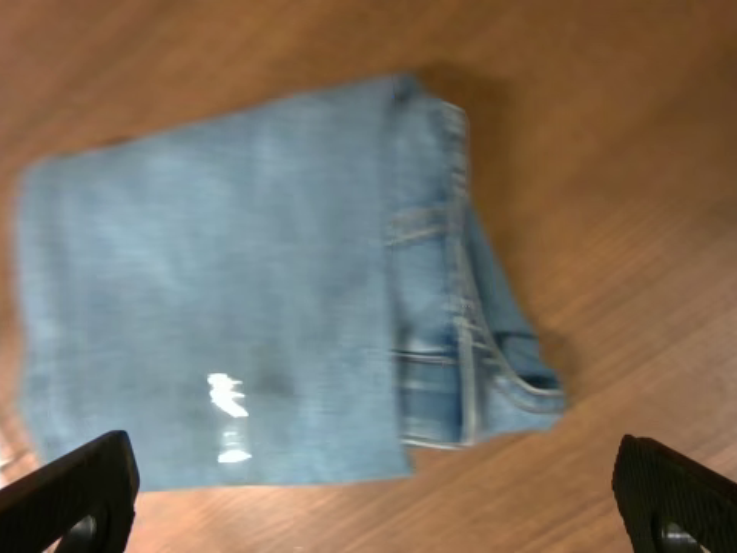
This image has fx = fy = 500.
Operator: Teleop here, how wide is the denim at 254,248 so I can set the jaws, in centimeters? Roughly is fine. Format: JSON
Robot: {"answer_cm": 24}
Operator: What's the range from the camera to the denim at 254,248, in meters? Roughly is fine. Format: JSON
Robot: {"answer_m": 0.23}
